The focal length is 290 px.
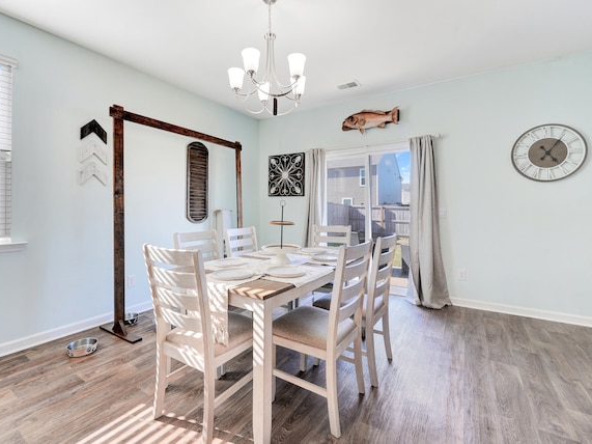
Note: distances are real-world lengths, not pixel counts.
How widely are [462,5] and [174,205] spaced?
333cm

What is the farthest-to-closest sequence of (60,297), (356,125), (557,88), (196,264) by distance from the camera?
(356,125), (557,88), (60,297), (196,264)

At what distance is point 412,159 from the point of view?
3.62 metres

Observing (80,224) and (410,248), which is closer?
(80,224)

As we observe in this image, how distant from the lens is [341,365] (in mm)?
2178

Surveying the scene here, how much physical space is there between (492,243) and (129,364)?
3.76m

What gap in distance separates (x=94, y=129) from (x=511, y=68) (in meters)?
4.32

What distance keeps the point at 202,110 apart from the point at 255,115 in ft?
3.49

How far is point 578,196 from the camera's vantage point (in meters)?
2.96

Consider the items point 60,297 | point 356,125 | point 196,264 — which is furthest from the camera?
point 356,125

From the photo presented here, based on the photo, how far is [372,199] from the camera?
4089 millimetres

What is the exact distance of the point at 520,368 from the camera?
2143 millimetres

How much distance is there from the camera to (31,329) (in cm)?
230

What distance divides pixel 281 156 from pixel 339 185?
1070 millimetres

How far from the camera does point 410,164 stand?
147 inches

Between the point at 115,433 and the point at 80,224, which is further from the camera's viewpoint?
the point at 80,224

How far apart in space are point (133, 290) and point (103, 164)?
4.46 feet

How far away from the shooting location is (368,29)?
2429 millimetres

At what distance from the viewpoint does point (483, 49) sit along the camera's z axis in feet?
9.19

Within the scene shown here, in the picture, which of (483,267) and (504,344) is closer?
(504,344)

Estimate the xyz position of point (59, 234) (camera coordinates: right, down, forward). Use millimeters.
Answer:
(-2099, 113, 2467)

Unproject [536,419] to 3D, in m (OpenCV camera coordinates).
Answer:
(1.31, 1.08, 1.63)

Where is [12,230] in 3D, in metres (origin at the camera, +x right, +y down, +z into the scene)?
(-2.26, 0.07, 2.20)
